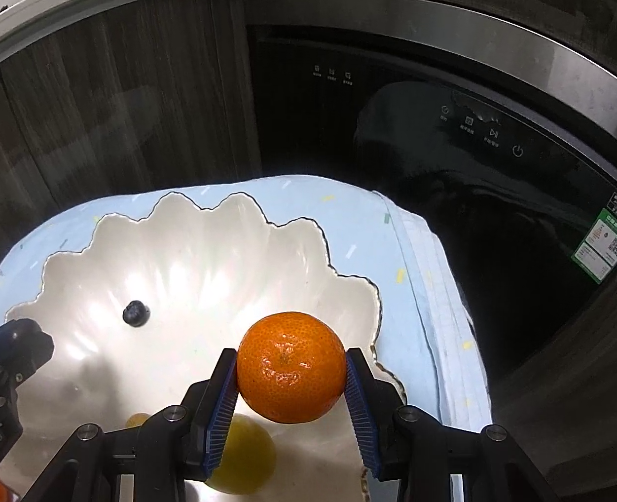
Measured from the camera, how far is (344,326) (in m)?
0.17

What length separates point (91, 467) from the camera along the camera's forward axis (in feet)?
0.14

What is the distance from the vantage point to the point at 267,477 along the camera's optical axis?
0.414ft

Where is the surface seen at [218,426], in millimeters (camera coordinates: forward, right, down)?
(73, -25, 49)

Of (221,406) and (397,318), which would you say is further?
(397,318)

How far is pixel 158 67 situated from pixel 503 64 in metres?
0.48

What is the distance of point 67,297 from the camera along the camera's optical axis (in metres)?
0.20

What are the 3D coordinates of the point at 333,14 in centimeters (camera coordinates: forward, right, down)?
(28.4, 3.5, -28.6)

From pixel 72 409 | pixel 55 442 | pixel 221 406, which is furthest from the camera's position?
pixel 72 409

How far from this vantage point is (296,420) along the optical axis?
0.10m

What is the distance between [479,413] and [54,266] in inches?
13.83

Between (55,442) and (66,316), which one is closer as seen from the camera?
(55,442)

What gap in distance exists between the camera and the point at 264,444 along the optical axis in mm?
132

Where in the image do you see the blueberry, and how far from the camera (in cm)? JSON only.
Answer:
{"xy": [135, 313], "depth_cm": 21.1}

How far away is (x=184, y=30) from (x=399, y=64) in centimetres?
36.3

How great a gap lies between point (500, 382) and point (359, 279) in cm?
37.1

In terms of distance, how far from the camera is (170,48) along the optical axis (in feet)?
1.26

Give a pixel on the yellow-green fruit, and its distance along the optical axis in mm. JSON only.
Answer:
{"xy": [245, 462], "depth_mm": 120}

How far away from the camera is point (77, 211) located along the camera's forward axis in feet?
1.12

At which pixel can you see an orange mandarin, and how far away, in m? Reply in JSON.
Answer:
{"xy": [290, 366], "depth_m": 0.097}
